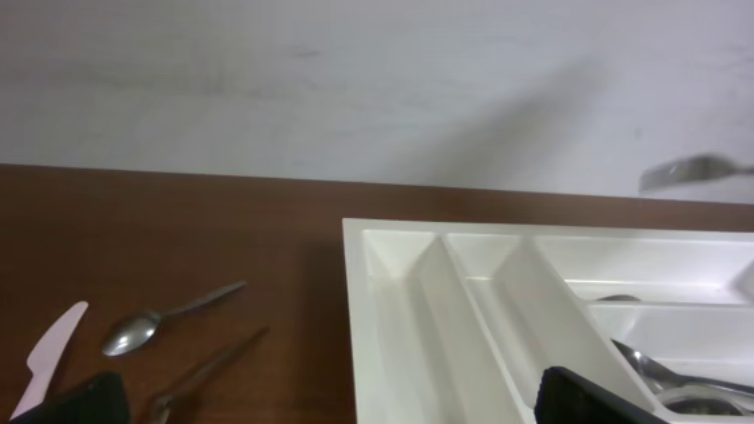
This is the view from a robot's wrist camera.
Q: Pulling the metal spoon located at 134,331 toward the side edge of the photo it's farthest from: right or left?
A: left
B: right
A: B
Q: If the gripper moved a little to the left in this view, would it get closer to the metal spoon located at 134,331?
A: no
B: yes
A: B
